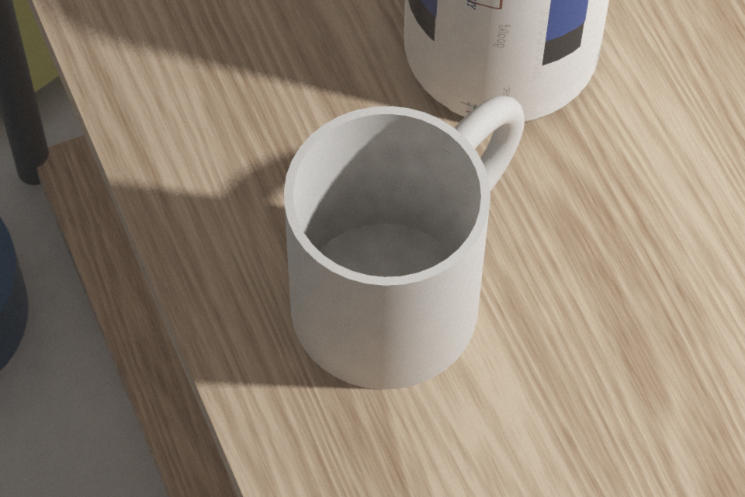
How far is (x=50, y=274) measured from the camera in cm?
115.1

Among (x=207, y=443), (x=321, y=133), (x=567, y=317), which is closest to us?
(x=321, y=133)

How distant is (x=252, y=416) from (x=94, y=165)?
0.44 m

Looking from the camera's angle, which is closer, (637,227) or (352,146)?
(352,146)

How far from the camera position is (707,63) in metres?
0.82

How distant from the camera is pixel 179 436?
1.09 m

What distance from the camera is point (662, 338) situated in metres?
0.77

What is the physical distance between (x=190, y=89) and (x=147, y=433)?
0.32 meters

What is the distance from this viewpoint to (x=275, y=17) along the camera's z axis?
831 millimetres

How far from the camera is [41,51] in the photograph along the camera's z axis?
3.945 feet

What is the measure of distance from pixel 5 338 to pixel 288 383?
384mm

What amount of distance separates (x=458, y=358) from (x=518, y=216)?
62mm

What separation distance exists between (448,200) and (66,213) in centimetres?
44.0

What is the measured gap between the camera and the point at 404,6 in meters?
0.83

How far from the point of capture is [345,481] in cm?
74.0

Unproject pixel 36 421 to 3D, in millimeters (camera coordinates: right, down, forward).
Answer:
(-172, 88, 1110)

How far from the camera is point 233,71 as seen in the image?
819 millimetres

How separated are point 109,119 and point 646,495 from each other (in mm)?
242

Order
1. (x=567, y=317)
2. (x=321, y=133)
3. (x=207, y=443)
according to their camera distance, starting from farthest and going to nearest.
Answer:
(x=207, y=443) > (x=567, y=317) > (x=321, y=133)

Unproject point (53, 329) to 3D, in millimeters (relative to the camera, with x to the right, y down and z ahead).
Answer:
(-166, 42, 1135)

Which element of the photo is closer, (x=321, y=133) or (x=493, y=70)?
(x=321, y=133)

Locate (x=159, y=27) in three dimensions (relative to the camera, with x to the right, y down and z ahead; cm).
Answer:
(-8.1, -8.4, 82.8)
